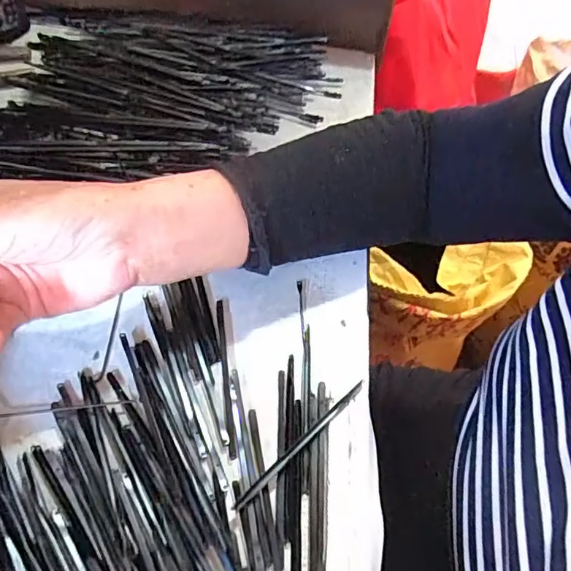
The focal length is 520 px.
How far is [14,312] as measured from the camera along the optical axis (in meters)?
0.26

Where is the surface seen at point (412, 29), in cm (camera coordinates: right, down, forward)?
(17.5, -35.4, 72.2)

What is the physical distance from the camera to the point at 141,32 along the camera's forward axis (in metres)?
0.51

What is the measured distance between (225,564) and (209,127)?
30.3cm

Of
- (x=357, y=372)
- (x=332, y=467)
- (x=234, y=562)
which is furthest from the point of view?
(x=357, y=372)

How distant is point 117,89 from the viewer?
441mm

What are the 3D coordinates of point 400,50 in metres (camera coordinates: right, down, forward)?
(0.164, -0.335, 0.743)

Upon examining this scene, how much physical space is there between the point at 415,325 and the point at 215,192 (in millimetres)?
453

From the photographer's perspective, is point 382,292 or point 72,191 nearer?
point 72,191

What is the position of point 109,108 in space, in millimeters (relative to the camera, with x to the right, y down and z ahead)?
(-143, -144, 425)

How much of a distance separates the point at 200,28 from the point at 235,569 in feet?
1.61

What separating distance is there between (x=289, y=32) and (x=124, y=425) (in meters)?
0.43

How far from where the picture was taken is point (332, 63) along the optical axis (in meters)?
0.53

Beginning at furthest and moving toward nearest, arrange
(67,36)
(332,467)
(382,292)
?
(382,292)
(67,36)
(332,467)

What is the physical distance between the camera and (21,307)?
0.26 metres

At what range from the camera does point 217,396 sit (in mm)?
283

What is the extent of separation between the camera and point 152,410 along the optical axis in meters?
0.28

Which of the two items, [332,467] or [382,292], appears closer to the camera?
[332,467]

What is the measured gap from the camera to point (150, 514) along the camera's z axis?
241mm

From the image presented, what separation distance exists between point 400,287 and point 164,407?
45.0cm

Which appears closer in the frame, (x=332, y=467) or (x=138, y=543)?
(x=138, y=543)

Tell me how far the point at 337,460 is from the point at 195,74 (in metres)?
0.37

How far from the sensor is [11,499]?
24.1cm
